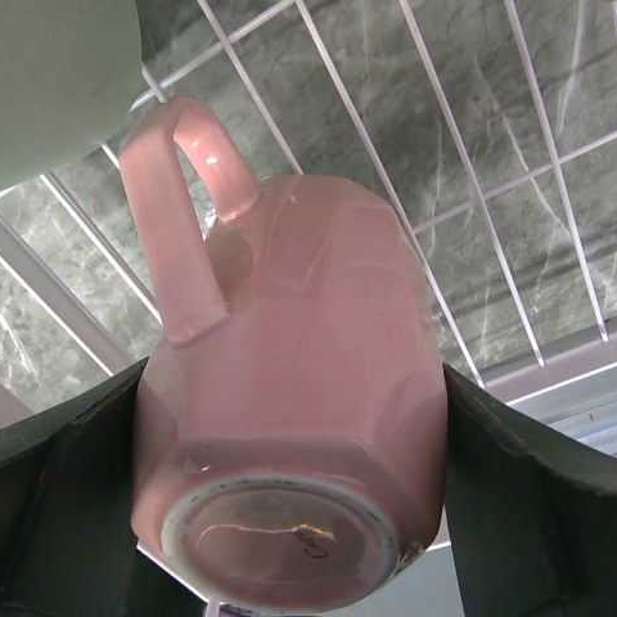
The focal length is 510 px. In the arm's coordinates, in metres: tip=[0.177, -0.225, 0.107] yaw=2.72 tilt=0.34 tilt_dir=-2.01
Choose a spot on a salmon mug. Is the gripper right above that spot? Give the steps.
Salmon mug: at (289, 424)
Where the gripper would land: (309, 239)
Error right in the image ≈ 0.001 m
Error up in the image ≈ 0.030 m, after correcting for the viewing angle (in raw pixels, the point is below the landing spot)
Image right, in the arm's axes = (cos(yaw), sin(yaw)) = (cos(2.72), sin(2.72)) = (-0.912, 0.409)
Image up, in the arm's axes = (-sin(yaw), cos(yaw)) = (-0.409, -0.912)
Move = error right × image right + error up × image up = 0.001 × (-0.912, 0.409) + 0.030 × (-0.409, -0.912) = (-0.013, -0.027) m
New position = tip + move = (0.177, -0.225) + (-0.013, -0.027) = (0.164, -0.252) m
Length of the move = √((-0.013)² + (-0.027)²) = 0.030 m
Lined up (within 0.02 m)? 0.030 ≥ 0.02, so no
